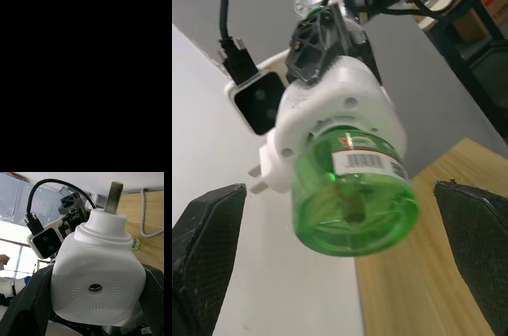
est. distance the point at (234, 93) to the bottle at (356, 190): 152 millimetres.
the point at (222, 292) ↔ the point at (486, 168) distance: 463 millimetres.
foreground pick, the bottle at (356, 190) vs the point at (278, 56): The bottle at (356, 190).
camera range to the point at (213, 255): 69 millimetres.
the point at (439, 306) vs the point at (344, 103) farther: The point at (439, 306).
depth to the point at (234, 93): 201 millimetres.
proximity winner the point at (222, 292) vs the point at (486, 168): The point at (222, 292).
